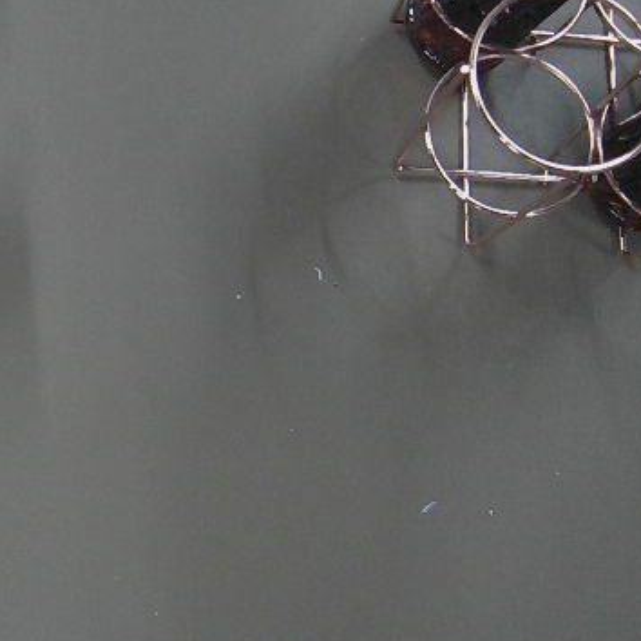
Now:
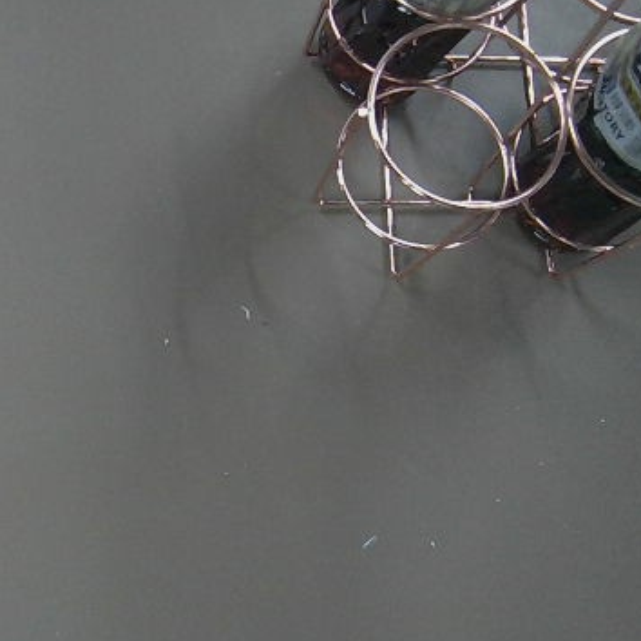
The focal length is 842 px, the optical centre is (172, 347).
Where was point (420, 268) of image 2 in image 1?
[494, 240]
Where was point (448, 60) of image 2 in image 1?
[532, 36]
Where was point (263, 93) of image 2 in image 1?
[346, 57]
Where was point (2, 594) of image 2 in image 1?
[66, 534]
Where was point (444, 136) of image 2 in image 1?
[523, 111]
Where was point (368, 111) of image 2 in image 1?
[470, 69]
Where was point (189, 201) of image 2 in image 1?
[267, 160]
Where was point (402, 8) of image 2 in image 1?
out of view
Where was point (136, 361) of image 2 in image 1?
[208, 314]
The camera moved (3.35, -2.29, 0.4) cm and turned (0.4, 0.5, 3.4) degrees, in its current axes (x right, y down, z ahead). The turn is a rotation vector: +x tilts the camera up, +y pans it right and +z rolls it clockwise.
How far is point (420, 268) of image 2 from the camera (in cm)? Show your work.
Same point in image 1: (494, 240)
Lens distortion: small
Corrected for the turn = (494, 240) rotated by (-0.4, -0.5, -3.4) degrees = (479, 228)
Parallax in x = 479 − 420 = 59 px
Pixels from centre = 479 − 172 = 307 px
Depth = (focal length × move right − pixels from centre × move ahead) / parallax = (842 × 3.35 − 307 × 0.4) / 59 = (2820.7 − 122.8) / 59 = 2697.9 / 59 = 45.7 cm
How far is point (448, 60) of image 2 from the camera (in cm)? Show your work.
Same point in image 1: (532, 36)
Lens distortion: small
Corrected for the turn = (532, 36) rotated by (-0.4, -0.5, -3.4) degrees = (504, 23)
Parallax in x = 504 − 448 = 56 px
Pixels from centre = 504 − 172 = 332 px
Depth = (focal length × move right − pixels from centre × move ahead) / parallax = (842 × 3.35 − 332 × 0.4) / 56 = (2820.7 − 132.8) / 56 = 2687.9 / 56 = 48.0 cm
